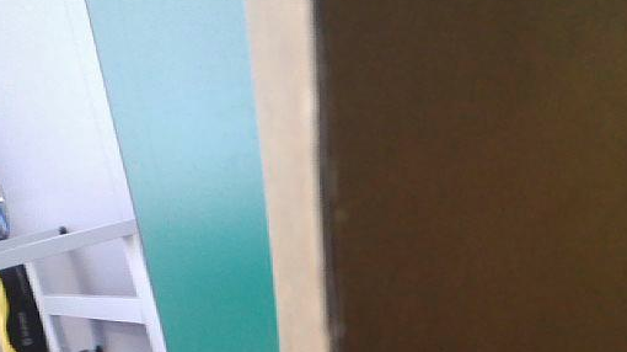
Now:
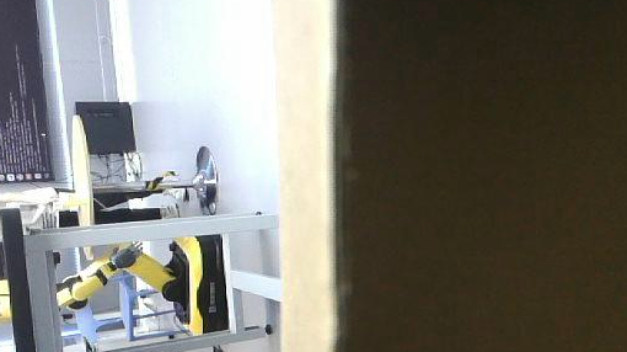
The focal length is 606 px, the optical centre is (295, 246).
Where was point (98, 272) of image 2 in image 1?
out of view
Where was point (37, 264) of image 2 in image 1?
out of view
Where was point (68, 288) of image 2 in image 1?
out of view
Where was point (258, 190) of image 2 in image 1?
[59, 204]
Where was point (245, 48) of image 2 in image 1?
[13, 51]
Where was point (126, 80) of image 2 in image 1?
out of view
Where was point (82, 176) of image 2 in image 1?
out of view
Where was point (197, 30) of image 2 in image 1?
out of view
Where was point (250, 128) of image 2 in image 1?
[36, 139]
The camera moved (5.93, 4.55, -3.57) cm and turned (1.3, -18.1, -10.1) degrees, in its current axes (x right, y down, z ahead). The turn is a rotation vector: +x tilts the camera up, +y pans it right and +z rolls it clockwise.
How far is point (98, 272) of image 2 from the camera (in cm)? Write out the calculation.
In image 1: out of view, so can't triangulate
Depth ≈ 300.0 cm
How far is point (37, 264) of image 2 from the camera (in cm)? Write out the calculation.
In image 1: out of view, so can't triangulate
Depth ≈ 154.7 cm
